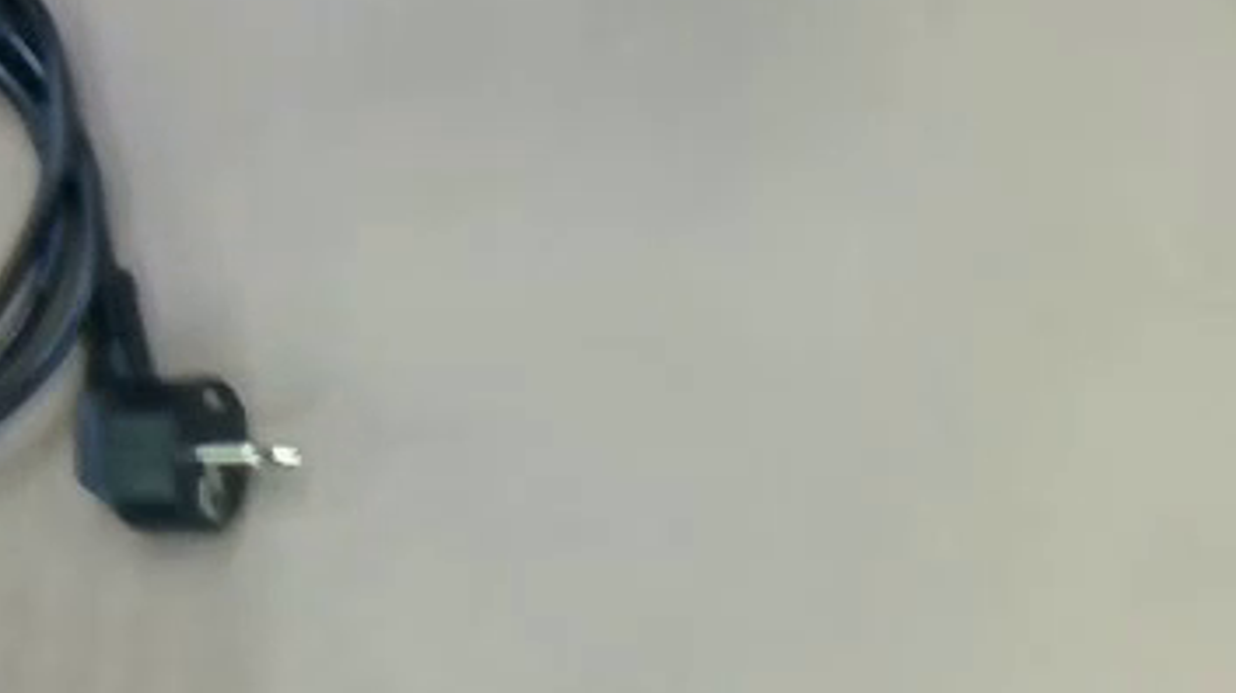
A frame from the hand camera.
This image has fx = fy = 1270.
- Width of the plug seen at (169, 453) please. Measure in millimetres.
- Probably around 35 mm.
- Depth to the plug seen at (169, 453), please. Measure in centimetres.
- It's about 28.2 cm away.
